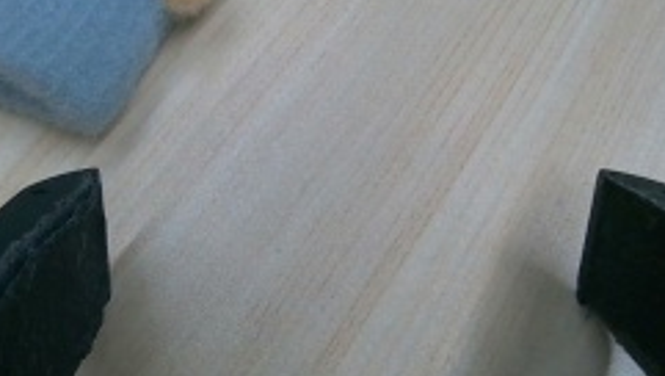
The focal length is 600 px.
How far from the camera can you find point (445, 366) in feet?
0.33

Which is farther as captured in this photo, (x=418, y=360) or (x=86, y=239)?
(x=418, y=360)

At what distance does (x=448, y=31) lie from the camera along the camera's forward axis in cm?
13.1

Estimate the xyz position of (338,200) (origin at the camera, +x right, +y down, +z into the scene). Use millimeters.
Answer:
(1, 2, 111)

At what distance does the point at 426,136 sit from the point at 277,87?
1.24 inches

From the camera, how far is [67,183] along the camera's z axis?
0.265 feet

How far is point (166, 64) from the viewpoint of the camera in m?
0.12

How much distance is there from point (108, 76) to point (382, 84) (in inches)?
2.13

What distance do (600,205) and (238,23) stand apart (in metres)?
0.08

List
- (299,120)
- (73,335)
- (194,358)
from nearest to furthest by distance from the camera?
(73,335), (194,358), (299,120)

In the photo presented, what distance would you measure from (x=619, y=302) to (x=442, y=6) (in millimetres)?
75

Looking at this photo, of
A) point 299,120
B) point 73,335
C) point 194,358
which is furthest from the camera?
point 299,120

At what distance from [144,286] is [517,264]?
0.213 ft

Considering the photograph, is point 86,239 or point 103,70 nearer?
point 86,239

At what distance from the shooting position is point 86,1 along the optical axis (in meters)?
0.11

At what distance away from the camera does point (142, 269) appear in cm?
10.3

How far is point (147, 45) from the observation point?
0.12m

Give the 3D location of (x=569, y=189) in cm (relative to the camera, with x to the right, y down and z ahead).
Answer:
(4.4, 0.0, 11.5)

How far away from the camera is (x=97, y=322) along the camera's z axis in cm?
9.3

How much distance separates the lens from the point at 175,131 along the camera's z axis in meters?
0.12

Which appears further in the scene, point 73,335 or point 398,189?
point 398,189

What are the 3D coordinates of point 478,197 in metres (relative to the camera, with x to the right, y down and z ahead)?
(0.027, 0.002, 0.113)

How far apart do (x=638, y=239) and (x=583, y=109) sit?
4.8cm
